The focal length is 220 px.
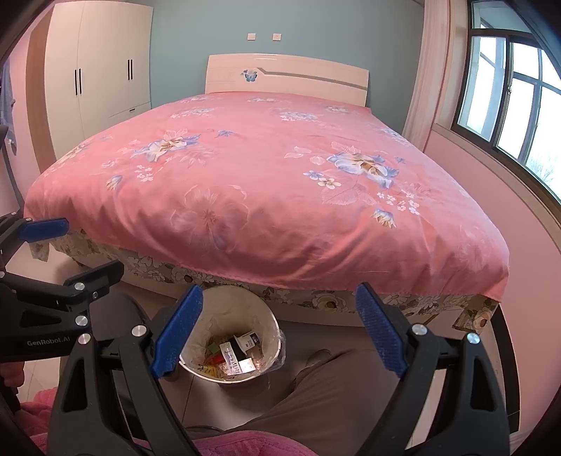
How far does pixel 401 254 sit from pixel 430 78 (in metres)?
2.116

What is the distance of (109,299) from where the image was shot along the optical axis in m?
0.297

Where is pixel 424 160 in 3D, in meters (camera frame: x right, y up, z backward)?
(0.632, 0.299, -0.738)

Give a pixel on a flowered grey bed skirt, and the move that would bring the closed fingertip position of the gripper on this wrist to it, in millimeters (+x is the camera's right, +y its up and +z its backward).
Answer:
[333,302], offset (131, -135, -350)

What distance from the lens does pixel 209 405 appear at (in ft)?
1.588

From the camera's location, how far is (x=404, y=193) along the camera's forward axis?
1.556ft

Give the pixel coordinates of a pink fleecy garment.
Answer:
(228,444)

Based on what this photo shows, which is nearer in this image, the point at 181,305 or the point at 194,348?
the point at 181,305

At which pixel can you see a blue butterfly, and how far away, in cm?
(250,75), 188.6 cm

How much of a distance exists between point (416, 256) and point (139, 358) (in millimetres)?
445

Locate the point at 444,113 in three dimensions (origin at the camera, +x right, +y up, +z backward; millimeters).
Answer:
(1605, 1123, -1370)

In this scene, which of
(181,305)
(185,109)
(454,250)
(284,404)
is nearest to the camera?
(181,305)

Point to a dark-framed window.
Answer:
[508, 102]

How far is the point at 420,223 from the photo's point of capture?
0.383 metres

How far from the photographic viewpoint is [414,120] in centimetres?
169.6

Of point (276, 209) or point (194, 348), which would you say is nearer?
point (276, 209)

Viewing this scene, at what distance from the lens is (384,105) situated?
1905 millimetres

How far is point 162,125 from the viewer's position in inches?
31.50

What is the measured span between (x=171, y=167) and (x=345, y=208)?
0.394 meters

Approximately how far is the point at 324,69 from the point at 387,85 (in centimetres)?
72.4

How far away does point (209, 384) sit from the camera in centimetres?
54.1
